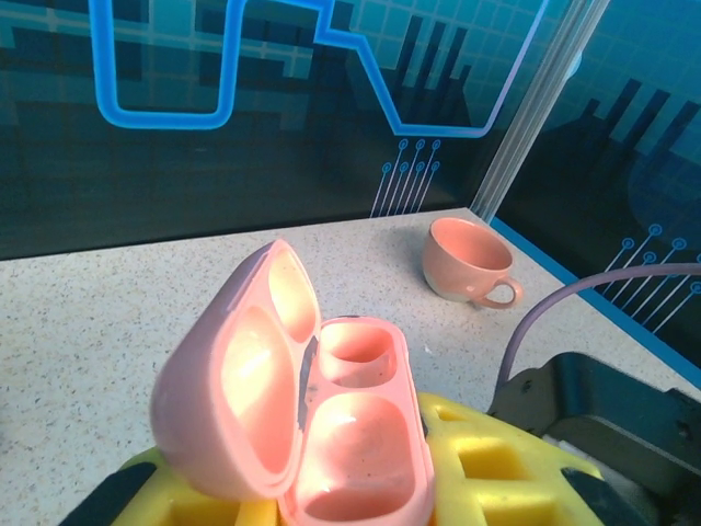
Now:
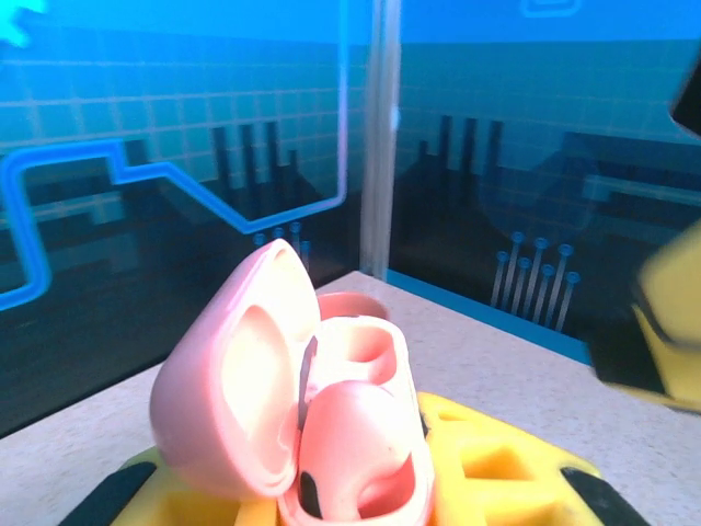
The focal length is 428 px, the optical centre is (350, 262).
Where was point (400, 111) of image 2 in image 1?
[583, 59]
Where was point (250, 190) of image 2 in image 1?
[416, 92]
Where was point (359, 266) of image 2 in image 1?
[471, 205]
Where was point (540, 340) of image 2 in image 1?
[631, 334]
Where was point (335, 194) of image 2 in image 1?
[482, 125]
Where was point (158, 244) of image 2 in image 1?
[323, 116]
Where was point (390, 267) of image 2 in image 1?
[497, 215]
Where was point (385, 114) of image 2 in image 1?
[566, 58]
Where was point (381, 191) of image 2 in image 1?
[525, 137]
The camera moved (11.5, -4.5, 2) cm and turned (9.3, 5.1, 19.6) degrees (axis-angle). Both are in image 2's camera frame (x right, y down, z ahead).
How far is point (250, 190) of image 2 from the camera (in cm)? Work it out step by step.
Match in image 1: (416, 92)
Lens distortion: small
With the camera's turn undone = (416, 92) rotated by (-9.3, -5.1, -19.6) degrees = (330, 162)
Parallax in x = 330 - 250 = 80 px
Pixels from centre = 330 - 350 = -20 px
Depth = (focal length * move right - pixels from centre * move ahead) / parallax = (428 * 11.5 - (-20) * 2) / 80 = (4922 - (-40)) / 80 = 4962 / 80 = 62.0 cm
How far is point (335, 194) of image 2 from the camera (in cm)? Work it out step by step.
Match in image 1: (482, 125)
Lens distortion: small
With the camera's turn undone = (482, 125) rotated by (-9.3, -5.1, -19.6) degrees = (399, 172)
Parallax in x = 399 - 335 = 64 px
Pixels from centre = 399 - 350 = 49 px
Depth = (focal length * move right - pixels from centre * move ahead) / parallax = (428 * 11.5 - 49 * 2) / 64 = (4922 - 98) / 64 = 4824 / 64 = 75.4 cm
